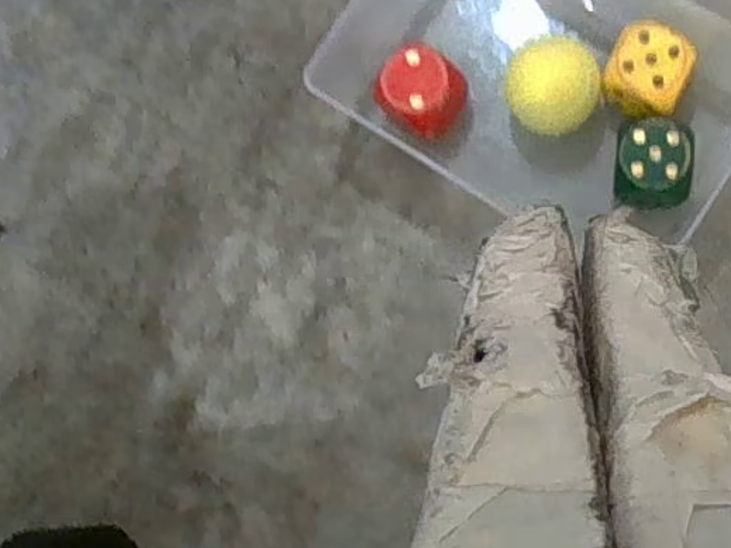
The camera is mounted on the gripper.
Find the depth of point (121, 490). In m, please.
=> Roughly 0.675 meters.
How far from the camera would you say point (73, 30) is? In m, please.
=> Roughly 0.739 meters.
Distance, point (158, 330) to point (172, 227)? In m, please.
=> Roughly 0.076 meters.
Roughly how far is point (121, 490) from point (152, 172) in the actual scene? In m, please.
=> Roughly 0.233 meters.
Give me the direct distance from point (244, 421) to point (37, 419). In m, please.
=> Roughly 0.156 meters.
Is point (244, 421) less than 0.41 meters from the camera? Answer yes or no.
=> No.
